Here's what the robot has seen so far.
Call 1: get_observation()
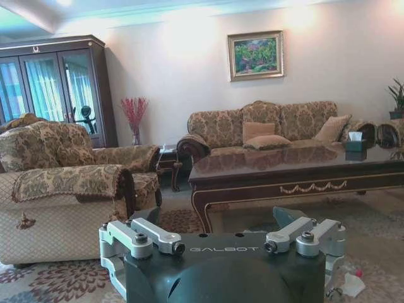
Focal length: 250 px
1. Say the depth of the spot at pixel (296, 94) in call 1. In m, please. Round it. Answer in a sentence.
Measured from the camera, the spot at pixel (296, 94) in call 1 is 3.7 meters away.
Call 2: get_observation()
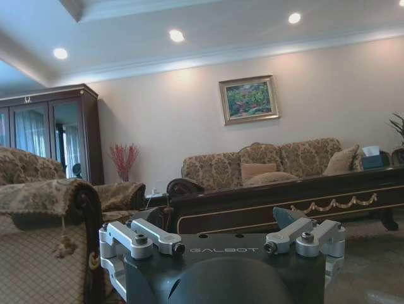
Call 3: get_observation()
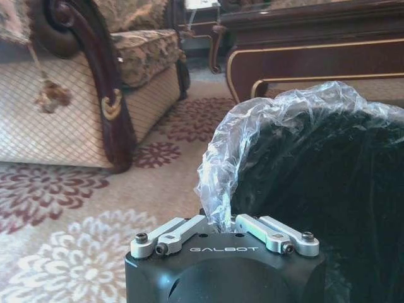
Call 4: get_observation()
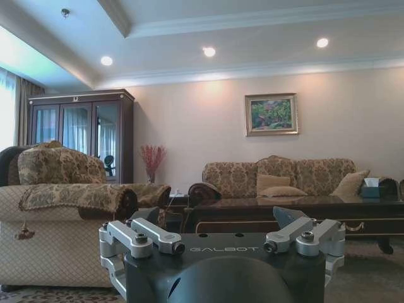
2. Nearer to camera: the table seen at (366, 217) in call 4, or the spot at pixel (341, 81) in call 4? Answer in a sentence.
Weighing the table seen at (366, 217) in call 4 against the spot at pixel (341, 81) in call 4 for camera distance, the nearer is the table seen at (366, 217) in call 4.
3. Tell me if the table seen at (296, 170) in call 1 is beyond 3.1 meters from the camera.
no
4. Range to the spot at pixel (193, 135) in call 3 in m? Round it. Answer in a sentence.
The estimated depth of the spot at pixel (193, 135) in call 3 from the camera is 1.2 meters.
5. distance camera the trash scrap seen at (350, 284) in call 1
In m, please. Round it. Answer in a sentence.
The camera is separated from the trash scrap seen at (350, 284) in call 1 by 1.3 meters.
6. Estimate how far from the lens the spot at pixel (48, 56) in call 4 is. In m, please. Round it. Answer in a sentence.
The distance from the camera to the spot at pixel (48, 56) in call 4 is 3.1 meters.
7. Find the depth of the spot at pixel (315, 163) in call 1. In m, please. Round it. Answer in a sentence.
The camera sees the spot at pixel (315, 163) in call 1 at a depth of 1.8 meters.
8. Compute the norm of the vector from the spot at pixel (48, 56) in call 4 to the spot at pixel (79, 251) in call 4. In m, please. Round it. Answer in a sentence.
The segment joining the spot at pixel (48, 56) in call 4 and the spot at pixel (79, 251) in call 4 has a length of 2.7 meters.
